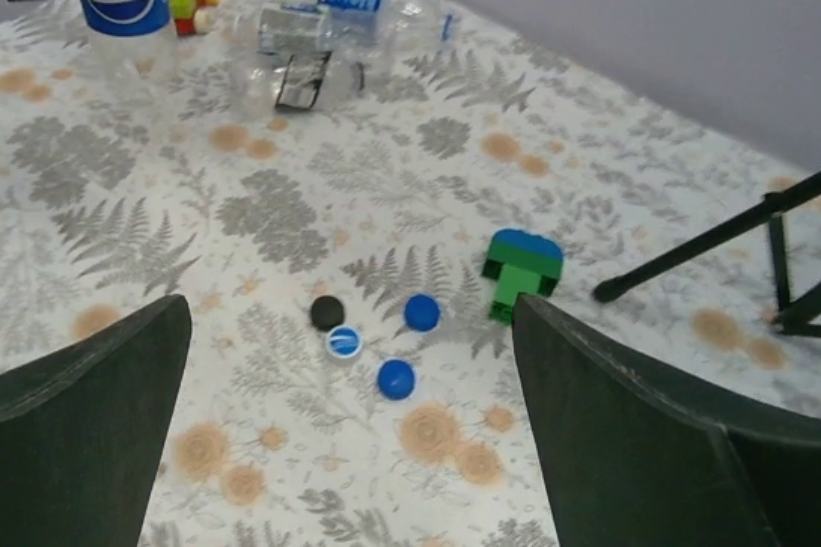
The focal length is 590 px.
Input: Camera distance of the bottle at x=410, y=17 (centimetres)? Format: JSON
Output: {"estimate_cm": 69.7}
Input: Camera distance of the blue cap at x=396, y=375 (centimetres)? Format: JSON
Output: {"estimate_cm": 46.0}
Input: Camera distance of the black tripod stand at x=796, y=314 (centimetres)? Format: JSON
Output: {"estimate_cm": 46.6}
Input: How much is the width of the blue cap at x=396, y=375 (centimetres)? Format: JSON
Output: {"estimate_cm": 2.9}
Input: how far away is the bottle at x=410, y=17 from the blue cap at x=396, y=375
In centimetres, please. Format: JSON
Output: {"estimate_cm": 43.6}
